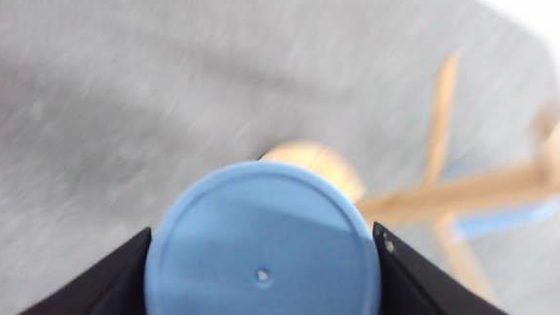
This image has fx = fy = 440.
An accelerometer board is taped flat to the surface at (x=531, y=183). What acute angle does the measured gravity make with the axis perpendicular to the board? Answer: approximately 89°
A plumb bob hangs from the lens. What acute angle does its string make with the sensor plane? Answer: approximately 51°
